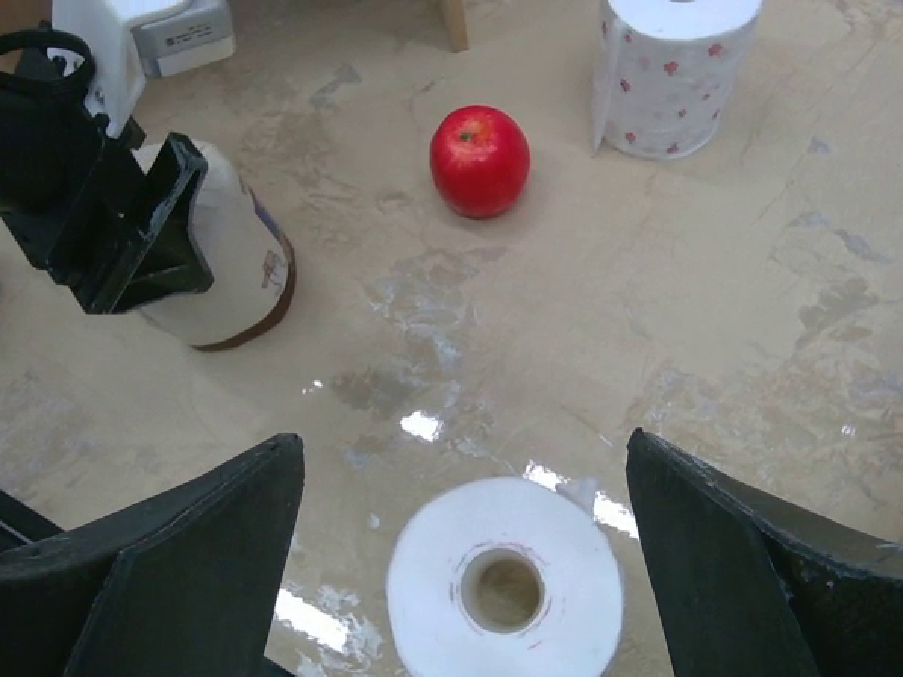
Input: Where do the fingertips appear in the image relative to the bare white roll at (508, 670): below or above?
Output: In the image, the fingertips are above the bare white roll at (508, 670).
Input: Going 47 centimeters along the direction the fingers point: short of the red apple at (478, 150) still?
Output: no
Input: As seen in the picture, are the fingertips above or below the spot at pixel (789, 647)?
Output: The fingertips appear above the spot at pixel (789, 647) in the picture.
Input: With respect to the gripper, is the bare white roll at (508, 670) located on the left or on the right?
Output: I'm going with right.
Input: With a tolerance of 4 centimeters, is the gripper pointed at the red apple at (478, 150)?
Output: no
